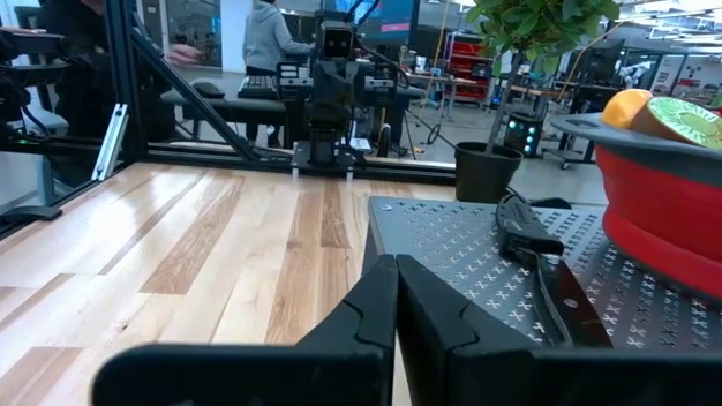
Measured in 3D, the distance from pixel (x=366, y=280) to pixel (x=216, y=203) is 54.6 centimeters.
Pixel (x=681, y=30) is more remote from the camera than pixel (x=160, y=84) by 346.9 centimeters.
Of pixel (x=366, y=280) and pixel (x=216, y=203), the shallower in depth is pixel (x=366, y=280).
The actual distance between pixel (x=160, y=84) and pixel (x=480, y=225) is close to 69.2 centimeters.
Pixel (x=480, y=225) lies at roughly 26.7 centimeters from the camera.
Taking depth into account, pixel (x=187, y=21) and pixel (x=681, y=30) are 560.6 centimeters apart.
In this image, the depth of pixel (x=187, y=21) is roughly 434.4 centimeters.
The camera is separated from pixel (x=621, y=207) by 22.5 centimeters.
